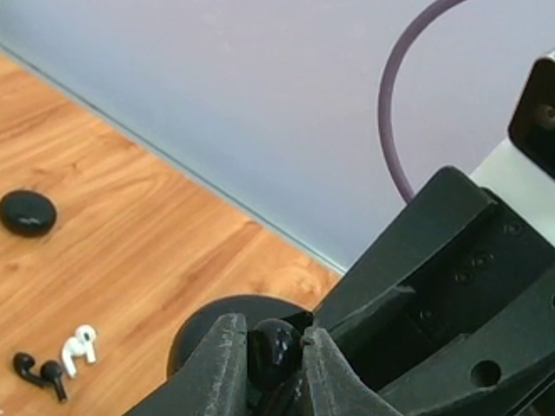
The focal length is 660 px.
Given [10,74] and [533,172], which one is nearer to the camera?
[533,172]

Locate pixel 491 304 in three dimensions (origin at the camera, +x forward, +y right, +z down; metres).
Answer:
(0.217, 0.072, 0.032)

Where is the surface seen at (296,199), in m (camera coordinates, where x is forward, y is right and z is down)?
(0.829, 0.024, -0.010)

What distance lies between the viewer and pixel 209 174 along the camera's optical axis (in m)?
0.861

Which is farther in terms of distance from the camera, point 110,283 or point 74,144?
point 74,144

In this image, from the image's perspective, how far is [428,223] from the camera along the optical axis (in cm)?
21.7

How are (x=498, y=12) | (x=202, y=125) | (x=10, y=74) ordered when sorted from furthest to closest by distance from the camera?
(x=202, y=125), (x=10, y=74), (x=498, y=12)

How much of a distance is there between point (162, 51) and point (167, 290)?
35.4 cm

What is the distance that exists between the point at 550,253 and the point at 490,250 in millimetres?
19

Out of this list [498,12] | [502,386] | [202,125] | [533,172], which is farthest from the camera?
[202,125]

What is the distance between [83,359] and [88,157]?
276 mm

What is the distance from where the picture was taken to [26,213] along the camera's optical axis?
0.561 m

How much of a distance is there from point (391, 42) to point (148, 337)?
0.405 m

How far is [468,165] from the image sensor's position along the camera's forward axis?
0.735 metres

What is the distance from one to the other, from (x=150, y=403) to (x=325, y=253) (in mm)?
752

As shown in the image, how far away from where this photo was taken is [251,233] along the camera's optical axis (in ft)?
2.362

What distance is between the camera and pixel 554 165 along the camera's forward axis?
22.4 centimetres

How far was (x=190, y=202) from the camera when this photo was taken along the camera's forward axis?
718mm

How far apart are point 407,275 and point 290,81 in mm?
589

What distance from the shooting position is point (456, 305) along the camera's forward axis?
0.223 metres

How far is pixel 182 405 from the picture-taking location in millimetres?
93

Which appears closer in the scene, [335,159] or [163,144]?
[335,159]

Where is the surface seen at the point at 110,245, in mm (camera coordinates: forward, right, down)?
(603, -154, 34)
